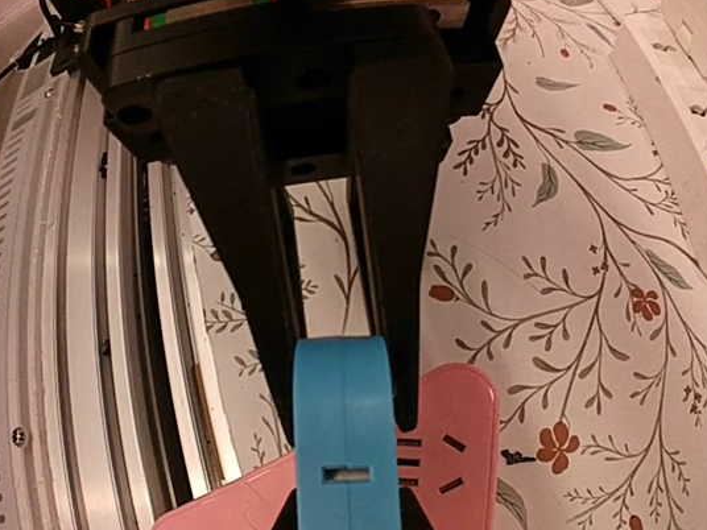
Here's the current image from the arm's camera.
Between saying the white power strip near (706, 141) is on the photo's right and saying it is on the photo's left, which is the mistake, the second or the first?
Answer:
the second
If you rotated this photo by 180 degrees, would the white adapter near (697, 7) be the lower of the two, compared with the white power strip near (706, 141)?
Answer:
yes
